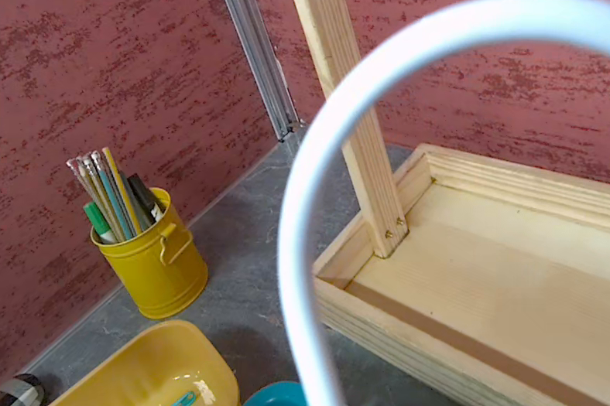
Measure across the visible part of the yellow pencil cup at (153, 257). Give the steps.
Real size ≈ 9.0 cm
Edge pixels: (121, 280), (190, 233)
Size in the image = √((190 - 121)² + (280 - 233)²) = 83 px
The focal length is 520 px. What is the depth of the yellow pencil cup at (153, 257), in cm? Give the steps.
Depth = focal length × real size / size in the image = 520 × 9.0 / 83 = 56.4 cm
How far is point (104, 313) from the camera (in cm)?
65.7
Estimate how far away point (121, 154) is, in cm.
74.0
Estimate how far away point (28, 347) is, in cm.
69.2
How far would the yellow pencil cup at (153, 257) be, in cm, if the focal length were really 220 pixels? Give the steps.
Depth = focal length × real size / size in the image = 220 × 9.0 / 83 = 23.9 cm
